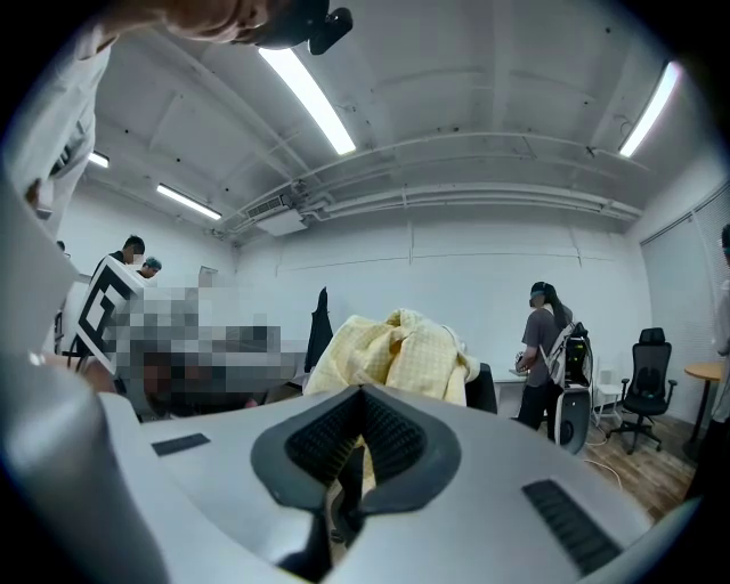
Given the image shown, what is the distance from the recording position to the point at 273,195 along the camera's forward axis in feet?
8.002

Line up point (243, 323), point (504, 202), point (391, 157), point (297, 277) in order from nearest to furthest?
point (504, 202)
point (391, 157)
point (297, 277)
point (243, 323)

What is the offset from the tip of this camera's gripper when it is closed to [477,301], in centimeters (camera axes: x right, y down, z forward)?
(129.4, 0.1, 167.6)

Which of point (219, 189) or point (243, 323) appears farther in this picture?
point (243, 323)

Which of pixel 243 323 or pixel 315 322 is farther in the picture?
pixel 243 323

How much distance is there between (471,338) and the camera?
174.0cm

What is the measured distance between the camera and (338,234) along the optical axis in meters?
2.661

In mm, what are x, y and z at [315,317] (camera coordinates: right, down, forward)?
(-662, 272, 2193)

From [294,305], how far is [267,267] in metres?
1.189

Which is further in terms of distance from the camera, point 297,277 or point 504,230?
point 297,277

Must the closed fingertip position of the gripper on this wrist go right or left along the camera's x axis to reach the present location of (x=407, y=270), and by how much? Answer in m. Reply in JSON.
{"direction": "right", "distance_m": 0.543}

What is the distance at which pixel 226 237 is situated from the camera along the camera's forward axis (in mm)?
3266

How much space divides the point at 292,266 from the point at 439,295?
8.017 ft

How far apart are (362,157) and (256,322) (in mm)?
3367

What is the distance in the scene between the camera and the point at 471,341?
68.25 inches

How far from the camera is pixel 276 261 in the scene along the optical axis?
310.1cm

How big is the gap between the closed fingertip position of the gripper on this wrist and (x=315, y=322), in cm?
219.8

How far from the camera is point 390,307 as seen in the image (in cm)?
214.3

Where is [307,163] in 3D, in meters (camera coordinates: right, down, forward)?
(-0.852, -1.947, 2.066)

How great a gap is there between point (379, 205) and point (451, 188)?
872 millimetres

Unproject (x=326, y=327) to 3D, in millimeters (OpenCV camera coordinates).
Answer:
(-502, 398, 2157)

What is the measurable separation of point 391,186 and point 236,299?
12.969 ft

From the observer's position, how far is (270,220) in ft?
8.194

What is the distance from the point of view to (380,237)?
237.5 centimetres

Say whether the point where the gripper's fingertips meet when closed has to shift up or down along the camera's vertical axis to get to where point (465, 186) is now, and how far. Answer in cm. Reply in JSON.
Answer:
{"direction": "up", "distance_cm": 123.4}

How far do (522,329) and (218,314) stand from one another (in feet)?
19.724

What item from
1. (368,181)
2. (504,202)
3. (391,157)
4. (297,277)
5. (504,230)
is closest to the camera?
(504,202)
